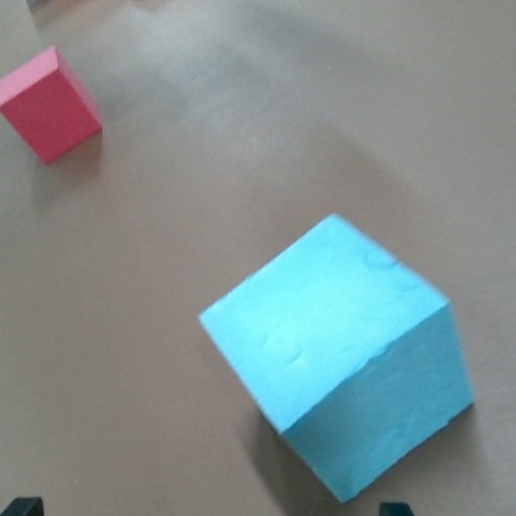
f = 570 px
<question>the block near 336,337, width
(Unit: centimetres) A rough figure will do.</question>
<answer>I'd estimate 6 cm.</answer>
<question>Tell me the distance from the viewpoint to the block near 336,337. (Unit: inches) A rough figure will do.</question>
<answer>Roughly 7 in.</answer>
